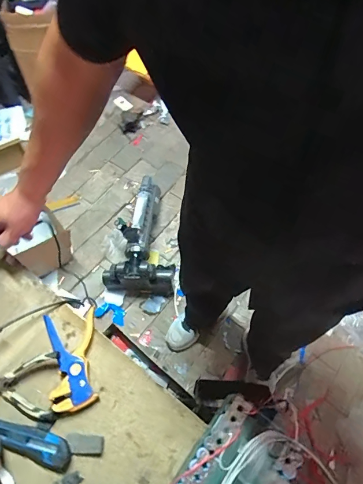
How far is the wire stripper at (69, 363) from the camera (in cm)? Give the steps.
Opposite edges: (48, 315), (55, 413)
True span ≈ 17.1 cm
Span in the image = √((55 − 48)² + (413 − 315)²) = 98 px
Focal length ≈ 350 px
Depth = focal length × true span / span in the image = 350 × 17.1 / 98 = 61.1 cm
